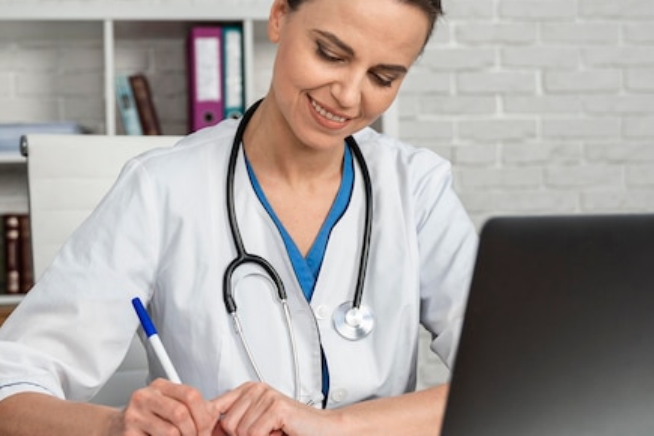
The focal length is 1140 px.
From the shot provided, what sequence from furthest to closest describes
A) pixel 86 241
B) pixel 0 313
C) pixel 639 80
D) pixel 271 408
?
1. pixel 639 80
2. pixel 0 313
3. pixel 86 241
4. pixel 271 408

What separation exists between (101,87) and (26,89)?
23 cm

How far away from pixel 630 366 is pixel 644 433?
0.20 ft

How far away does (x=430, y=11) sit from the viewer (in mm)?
1507

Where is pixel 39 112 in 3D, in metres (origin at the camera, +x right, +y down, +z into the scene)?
(-0.88, -0.33, 3.50)

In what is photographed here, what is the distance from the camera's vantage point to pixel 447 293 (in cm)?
161

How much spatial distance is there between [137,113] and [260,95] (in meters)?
0.44

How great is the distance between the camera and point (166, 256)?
4.94 feet

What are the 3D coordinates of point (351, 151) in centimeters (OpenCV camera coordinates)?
(3, -10, 165)

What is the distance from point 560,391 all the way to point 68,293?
783 mm

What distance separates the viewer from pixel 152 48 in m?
3.51

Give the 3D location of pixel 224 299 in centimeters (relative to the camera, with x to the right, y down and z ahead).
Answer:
(-13, 11, 147)

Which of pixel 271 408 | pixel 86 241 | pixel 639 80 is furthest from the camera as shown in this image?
pixel 639 80

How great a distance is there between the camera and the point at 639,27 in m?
3.76

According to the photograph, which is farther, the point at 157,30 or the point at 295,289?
the point at 157,30

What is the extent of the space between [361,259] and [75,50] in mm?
2230

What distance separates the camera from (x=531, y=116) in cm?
371

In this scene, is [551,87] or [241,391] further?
[551,87]

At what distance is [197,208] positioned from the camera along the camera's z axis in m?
1.51

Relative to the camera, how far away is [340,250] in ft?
5.03

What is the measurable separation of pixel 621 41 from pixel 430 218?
2345 mm

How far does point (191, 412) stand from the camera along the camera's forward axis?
3.56 ft

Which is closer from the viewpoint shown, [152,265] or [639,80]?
[152,265]
